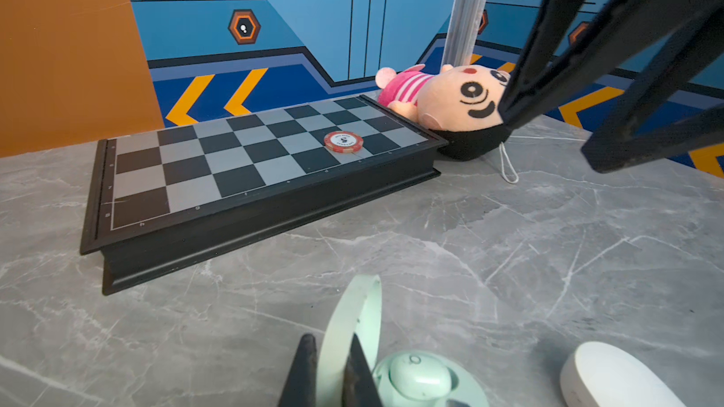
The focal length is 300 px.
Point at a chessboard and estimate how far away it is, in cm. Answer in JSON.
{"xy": [199, 189], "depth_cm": 23.6}
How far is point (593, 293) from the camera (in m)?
0.214
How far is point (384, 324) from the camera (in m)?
0.190
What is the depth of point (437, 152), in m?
0.377
